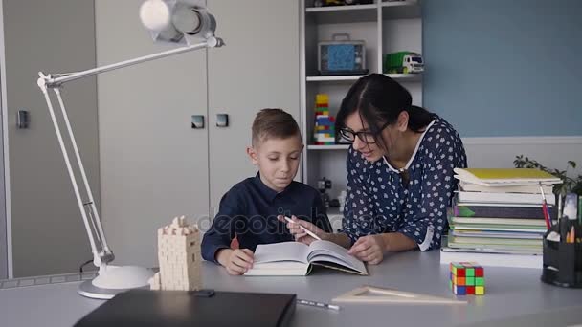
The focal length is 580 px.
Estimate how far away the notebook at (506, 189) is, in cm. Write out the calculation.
Edges: (458, 186), (553, 189)
Physical size: about 20.8 cm
Size in the image = sqrt((553 - 458)^2 + (189 - 186)^2) = 95 px
Depth = focal length * physical size / size in the image = 580 * 20.8 / 95 = 127.0 cm
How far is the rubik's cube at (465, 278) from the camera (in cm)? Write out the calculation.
Edges: (449, 279), (484, 279)
Physical size: about 6.3 cm
Size in the image = 484 - 449 = 35 px
Depth = focal length * physical size / size in the image = 580 * 6.3 / 35 = 104.4 cm
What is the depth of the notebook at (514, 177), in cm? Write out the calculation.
Edges: (454, 177), (559, 177)
Physical size: about 23.2 cm
Size in the image = 559 - 454 = 105 px
Depth = focal length * physical size / size in the image = 580 * 23.2 / 105 = 128.2 cm
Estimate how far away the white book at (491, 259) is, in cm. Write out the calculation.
Edges: (440, 255), (542, 262)
Physical size: about 22.5 cm
Size in the image = sqrt((542 - 440)^2 + (262 - 255)^2) = 102 px
Depth = focal length * physical size / size in the image = 580 * 22.5 / 102 = 127.9 cm
